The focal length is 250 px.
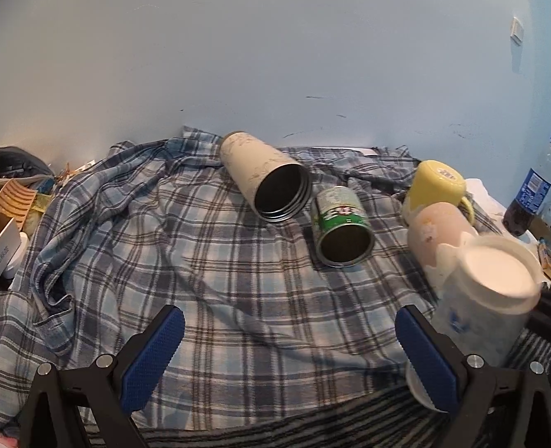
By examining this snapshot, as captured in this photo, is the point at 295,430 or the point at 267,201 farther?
the point at 267,201

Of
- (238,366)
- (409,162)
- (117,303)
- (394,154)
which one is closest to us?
(238,366)

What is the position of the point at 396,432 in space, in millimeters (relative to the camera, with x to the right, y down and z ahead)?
(93, 164, 131)

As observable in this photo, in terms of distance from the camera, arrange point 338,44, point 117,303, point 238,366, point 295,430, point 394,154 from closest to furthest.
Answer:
1. point 295,430
2. point 238,366
3. point 117,303
4. point 338,44
5. point 394,154

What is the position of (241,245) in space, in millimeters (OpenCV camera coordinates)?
(-40, 25, 296)

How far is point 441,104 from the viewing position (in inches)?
20.35

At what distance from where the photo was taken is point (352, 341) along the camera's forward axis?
0.684ft

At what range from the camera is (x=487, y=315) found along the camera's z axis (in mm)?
94

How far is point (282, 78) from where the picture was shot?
42.1 cm

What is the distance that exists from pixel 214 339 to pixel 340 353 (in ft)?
0.37

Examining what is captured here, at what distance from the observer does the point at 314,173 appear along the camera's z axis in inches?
16.24

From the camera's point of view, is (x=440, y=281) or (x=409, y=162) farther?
(x=409, y=162)

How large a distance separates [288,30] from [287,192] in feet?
1.00

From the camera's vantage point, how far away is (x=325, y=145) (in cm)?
54.1

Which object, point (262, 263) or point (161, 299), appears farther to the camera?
point (262, 263)

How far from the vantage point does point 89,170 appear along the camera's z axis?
0.29m

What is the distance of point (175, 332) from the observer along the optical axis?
99 mm

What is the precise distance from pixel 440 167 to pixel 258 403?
0.38 metres

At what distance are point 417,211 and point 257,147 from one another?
0.24 m

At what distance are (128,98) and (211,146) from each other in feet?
0.63

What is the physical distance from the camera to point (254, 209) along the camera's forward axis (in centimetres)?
30.0

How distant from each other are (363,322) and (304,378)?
83mm

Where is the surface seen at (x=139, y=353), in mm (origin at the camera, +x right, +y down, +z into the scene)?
(-48, 44, 71)
